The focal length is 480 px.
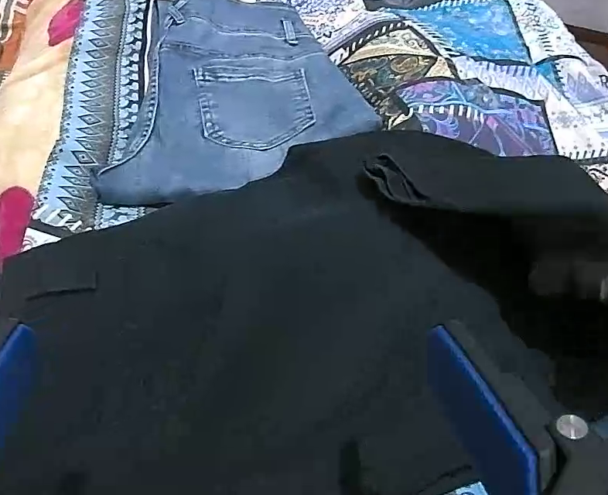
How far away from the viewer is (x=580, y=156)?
44.5 cm

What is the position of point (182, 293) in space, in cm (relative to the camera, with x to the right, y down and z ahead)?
(-6.6, 2.6, 25.4)

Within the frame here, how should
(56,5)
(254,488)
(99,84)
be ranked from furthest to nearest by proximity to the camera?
(56,5)
(99,84)
(254,488)

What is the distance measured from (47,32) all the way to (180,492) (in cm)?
55.8

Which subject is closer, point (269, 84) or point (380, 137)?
point (380, 137)

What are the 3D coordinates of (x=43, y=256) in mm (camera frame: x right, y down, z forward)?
(-164, 9, 272)

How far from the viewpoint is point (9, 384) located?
8.5cm

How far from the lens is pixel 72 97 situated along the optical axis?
0.420 m

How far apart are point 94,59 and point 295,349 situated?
1.327 feet

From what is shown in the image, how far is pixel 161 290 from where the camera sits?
258 mm

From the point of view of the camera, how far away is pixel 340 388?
20.4cm

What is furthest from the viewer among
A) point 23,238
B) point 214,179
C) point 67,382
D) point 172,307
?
point 214,179

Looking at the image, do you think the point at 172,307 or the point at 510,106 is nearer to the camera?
the point at 172,307

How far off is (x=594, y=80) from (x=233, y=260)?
23.17 inches

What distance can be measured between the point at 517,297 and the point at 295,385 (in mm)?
118

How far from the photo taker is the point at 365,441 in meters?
0.186

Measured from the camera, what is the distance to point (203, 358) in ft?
0.735

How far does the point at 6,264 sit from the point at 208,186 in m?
0.175

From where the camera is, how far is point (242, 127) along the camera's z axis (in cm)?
43.3

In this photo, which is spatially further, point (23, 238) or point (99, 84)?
point (99, 84)

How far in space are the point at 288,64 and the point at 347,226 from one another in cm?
30.4

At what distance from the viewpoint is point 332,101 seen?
44.4cm

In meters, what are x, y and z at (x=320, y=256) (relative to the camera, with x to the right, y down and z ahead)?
(0.009, 0.005, 0.254)
